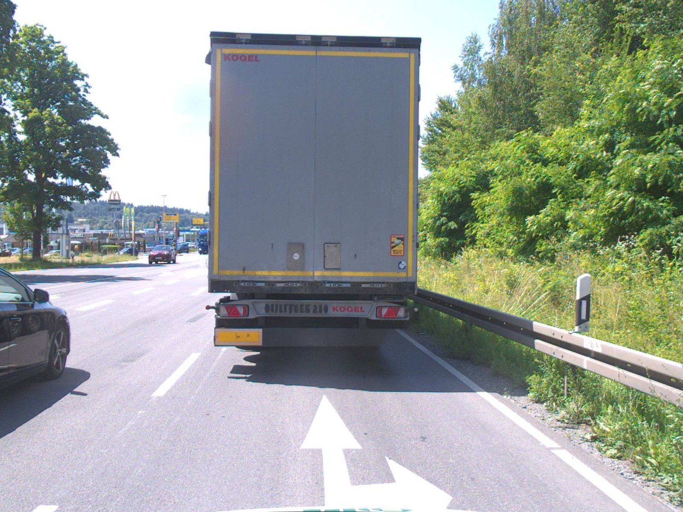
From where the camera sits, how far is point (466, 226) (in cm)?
3020

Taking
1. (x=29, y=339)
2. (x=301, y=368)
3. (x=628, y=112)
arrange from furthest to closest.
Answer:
(x=628, y=112)
(x=301, y=368)
(x=29, y=339)

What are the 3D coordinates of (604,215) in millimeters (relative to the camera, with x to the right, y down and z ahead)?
(5974, -876, 15849)

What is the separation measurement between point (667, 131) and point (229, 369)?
10379 mm

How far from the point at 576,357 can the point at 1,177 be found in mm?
55601

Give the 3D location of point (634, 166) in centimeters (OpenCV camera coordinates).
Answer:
(610, -178, 1452)

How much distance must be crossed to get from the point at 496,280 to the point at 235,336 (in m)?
12.0

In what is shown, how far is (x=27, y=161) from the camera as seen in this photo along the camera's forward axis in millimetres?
50543

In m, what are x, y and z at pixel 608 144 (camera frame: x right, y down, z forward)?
(6.29, -2.51, 16.41)

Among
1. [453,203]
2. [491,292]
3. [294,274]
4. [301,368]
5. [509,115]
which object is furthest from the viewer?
[509,115]

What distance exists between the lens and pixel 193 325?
13723mm

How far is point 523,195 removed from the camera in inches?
828

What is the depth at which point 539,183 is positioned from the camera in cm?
2160

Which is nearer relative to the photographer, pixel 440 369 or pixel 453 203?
pixel 440 369

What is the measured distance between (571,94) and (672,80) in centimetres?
893

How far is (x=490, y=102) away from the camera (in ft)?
119

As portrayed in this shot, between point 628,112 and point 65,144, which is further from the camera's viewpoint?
point 65,144

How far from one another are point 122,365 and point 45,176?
48.6m

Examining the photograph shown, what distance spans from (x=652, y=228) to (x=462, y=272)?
9.27 m

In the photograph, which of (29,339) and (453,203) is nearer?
(29,339)

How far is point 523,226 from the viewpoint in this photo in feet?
69.5

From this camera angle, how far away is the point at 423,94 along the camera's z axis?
8.41 metres

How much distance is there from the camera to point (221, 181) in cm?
825
